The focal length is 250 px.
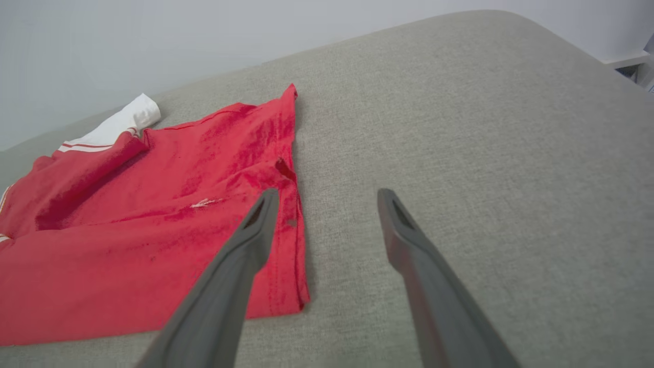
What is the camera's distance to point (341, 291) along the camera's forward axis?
0.513ft

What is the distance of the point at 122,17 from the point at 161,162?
43.0 cm

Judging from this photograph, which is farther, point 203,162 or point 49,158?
point 49,158

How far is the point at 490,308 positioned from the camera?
13.7 cm

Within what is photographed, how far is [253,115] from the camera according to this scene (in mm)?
263

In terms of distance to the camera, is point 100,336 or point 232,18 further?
point 232,18

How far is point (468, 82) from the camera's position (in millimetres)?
245

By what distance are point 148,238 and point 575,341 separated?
28.2 centimetres

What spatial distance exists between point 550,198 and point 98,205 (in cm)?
38.5

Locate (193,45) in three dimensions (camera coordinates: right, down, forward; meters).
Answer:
(-0.279, -0.287, 0.521)

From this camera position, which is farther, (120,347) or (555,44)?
(555,44)

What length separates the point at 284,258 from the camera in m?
0.166

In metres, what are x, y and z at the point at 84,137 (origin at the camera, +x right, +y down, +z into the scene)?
(-0.347, -0.062, 0.347)

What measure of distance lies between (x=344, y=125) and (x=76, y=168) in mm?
297

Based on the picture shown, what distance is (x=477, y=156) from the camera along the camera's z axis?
0.192m

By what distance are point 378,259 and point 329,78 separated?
0.727ft

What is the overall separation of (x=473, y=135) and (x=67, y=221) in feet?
1.271

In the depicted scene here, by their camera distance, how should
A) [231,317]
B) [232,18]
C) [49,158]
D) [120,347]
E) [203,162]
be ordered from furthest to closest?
[232,18], [49,158], [203,162], [120,347], [231,317]

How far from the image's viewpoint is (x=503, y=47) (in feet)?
0.908

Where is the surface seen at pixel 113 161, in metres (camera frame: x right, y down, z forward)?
(-0.228, -0.021, 0.262)

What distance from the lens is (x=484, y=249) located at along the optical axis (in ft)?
0.504

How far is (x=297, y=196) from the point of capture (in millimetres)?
195

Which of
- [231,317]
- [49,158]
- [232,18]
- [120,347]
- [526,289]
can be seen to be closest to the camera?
[231,317]
